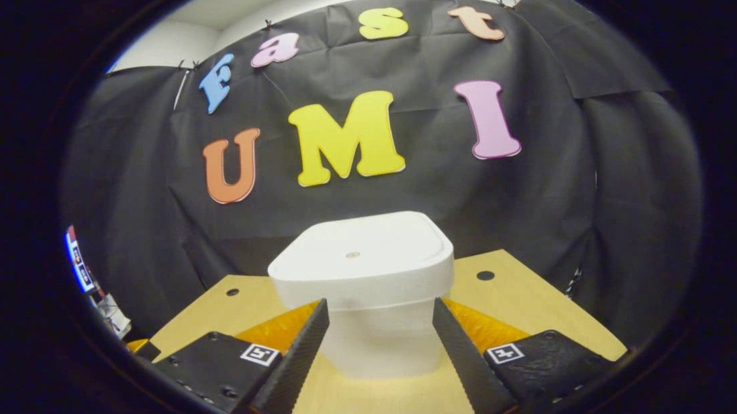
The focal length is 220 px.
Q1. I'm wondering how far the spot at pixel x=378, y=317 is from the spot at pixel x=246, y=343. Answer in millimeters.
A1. 145 millimetres

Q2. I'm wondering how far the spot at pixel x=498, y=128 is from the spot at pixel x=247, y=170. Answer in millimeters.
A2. 857 millimetres

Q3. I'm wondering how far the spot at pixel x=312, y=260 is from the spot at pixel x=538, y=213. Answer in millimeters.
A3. 728 millimetres

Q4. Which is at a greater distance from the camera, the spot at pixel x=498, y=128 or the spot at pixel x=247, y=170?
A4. the spot at pixel x=247, y=170

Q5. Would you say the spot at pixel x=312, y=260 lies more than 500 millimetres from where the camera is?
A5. no

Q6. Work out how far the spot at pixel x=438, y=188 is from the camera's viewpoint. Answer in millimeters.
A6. 611 millimetres

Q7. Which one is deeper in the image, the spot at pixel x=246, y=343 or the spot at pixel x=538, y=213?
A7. the spot at pixel x=538, y=213

